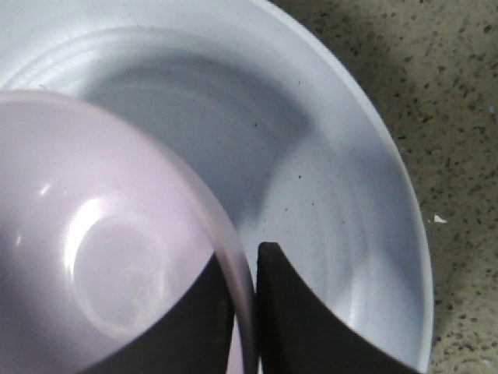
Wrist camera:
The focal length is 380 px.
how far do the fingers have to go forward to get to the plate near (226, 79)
4.5 centimetres

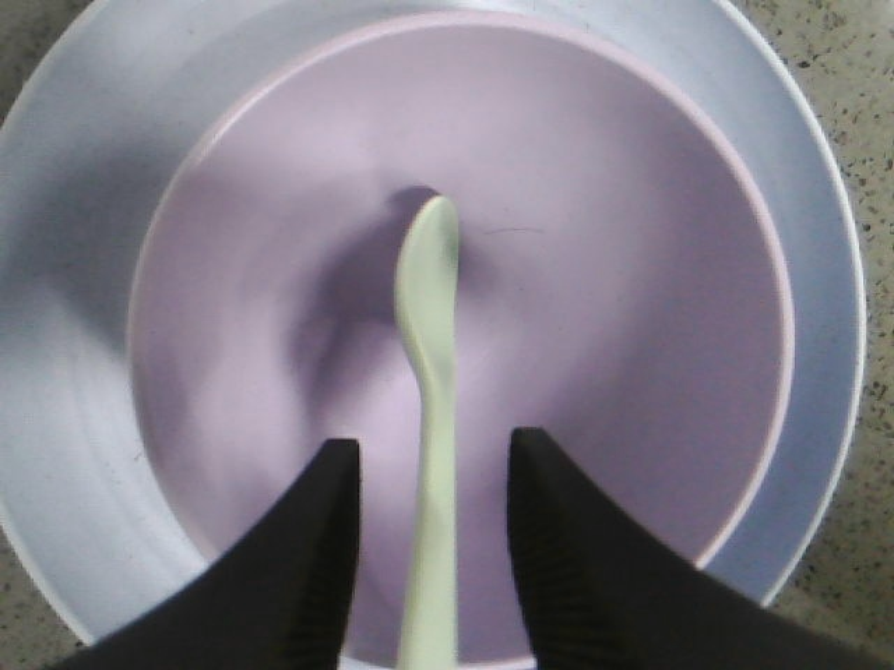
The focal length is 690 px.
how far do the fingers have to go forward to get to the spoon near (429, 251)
6.4 centimetres

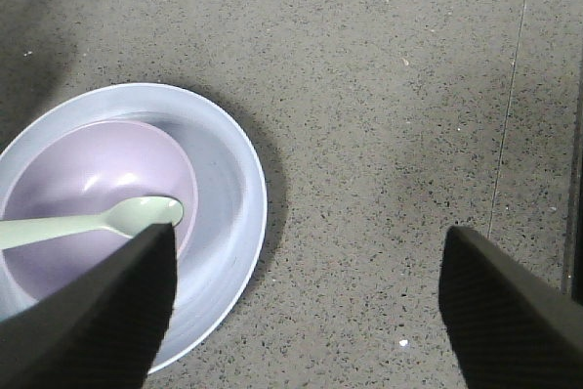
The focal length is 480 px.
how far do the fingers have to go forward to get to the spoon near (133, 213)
21.6 centimetres

